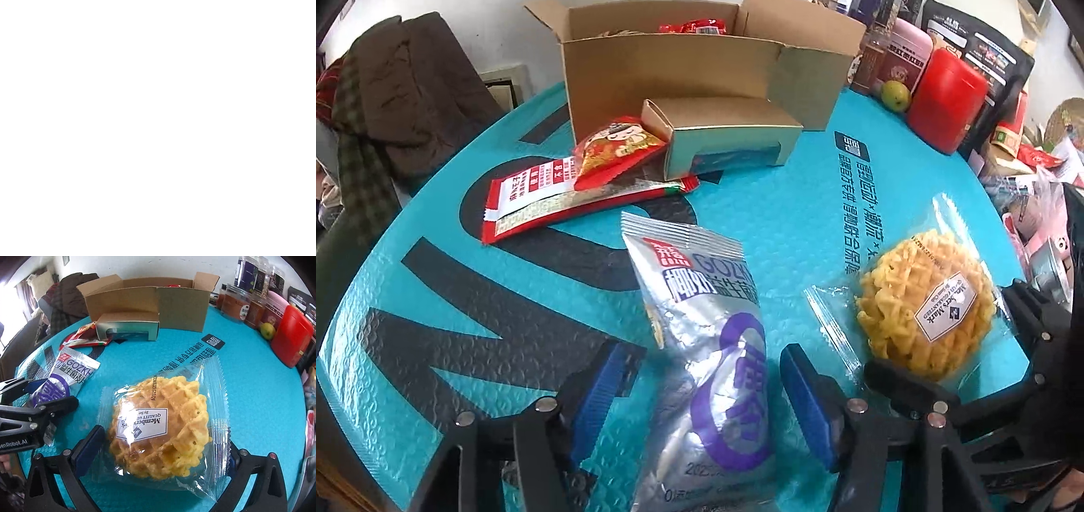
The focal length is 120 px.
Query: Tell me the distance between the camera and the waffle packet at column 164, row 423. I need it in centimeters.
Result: 8.3 centimeters
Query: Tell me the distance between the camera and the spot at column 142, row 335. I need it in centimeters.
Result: 17.7 centimeters
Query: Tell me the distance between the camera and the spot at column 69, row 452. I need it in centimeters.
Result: 6.1 centimeters
